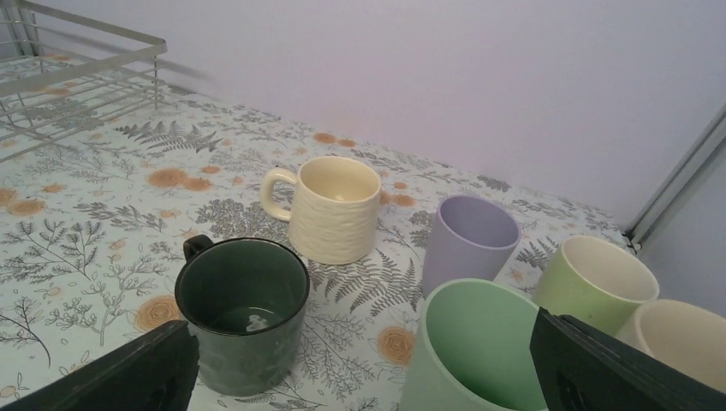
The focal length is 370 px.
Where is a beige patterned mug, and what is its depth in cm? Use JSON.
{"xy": [331, 217], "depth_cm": 36.6}
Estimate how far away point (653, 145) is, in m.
0.537
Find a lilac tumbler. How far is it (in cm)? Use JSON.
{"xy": [479, 220], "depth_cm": 37.1}
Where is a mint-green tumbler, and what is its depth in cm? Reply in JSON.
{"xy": [473, 374], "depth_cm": 26.4}
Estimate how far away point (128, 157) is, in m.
0.500
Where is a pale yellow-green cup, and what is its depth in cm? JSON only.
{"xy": [615, 282], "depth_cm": 35.1}
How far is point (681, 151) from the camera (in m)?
0.532
